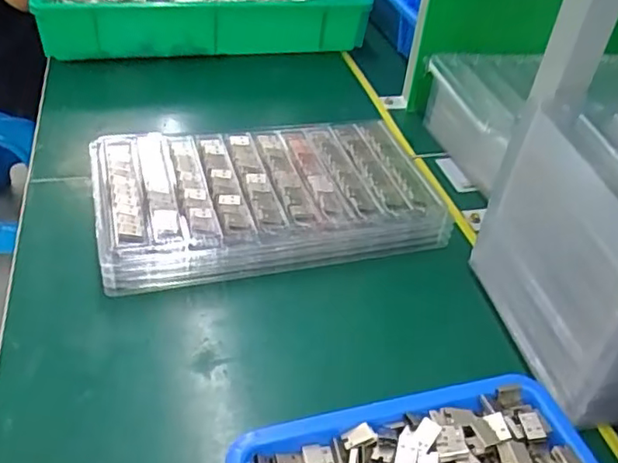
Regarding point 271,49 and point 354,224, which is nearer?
point 354,224

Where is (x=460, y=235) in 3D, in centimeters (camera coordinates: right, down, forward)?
(13.6, 0.4, 53.9)

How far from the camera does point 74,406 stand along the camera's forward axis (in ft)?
1.278

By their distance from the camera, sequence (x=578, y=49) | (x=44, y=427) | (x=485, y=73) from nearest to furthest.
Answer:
1. (x=44, y=427)
2. (x=578, y=49)
3. (x=485, y=73)

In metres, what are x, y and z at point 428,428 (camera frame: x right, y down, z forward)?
(0.073, 0.120, 0.364)

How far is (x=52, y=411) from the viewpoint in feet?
1.263

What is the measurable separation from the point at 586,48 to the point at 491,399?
0.276 m

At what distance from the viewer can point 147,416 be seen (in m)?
0.388

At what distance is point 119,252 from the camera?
1.465 feet

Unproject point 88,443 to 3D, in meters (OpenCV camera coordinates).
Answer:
(-0.135, 0.130, 0.368)

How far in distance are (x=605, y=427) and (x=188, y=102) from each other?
0.600 meters

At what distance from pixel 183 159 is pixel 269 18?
1.044 ft

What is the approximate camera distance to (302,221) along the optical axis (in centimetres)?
50.2

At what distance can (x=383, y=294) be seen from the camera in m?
0.512

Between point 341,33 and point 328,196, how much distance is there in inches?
16.31

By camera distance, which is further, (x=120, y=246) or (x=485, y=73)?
(x=485, y=73)

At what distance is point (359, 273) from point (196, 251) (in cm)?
14.1

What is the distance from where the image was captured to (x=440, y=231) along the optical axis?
20.96 inches

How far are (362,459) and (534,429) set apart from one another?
112 mm

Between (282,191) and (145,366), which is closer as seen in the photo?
(145,366)

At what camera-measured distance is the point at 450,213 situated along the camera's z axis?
52.9cm

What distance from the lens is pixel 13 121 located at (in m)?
1.258

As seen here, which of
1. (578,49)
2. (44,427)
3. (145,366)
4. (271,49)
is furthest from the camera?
(271,49)
